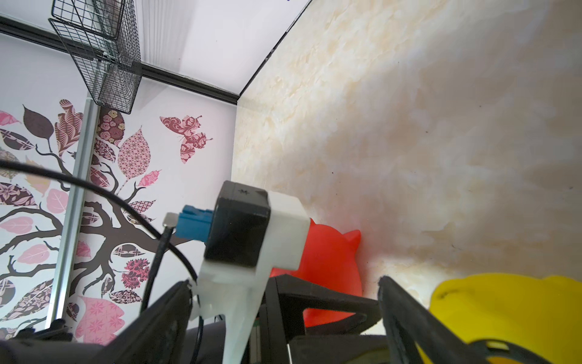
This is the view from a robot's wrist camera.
What's the fingertip-to-target distance if the target is the red piggy bank?
(A) 5 inches
(B) 10 inches
A
